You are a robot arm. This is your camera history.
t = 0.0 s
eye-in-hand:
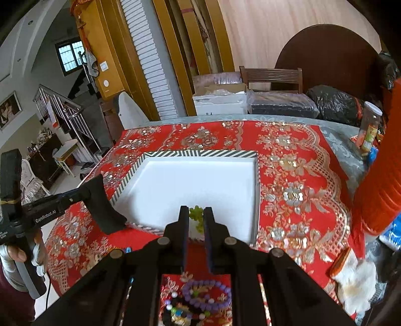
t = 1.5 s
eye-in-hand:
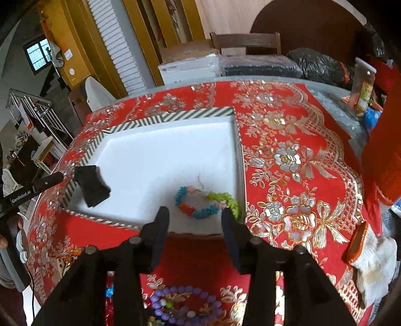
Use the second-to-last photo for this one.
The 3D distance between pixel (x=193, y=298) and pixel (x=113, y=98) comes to 140.3 centimeters.
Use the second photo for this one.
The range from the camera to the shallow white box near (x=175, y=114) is 29.1 centimeters.
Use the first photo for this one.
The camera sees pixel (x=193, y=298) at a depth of 17.7 centimeters.
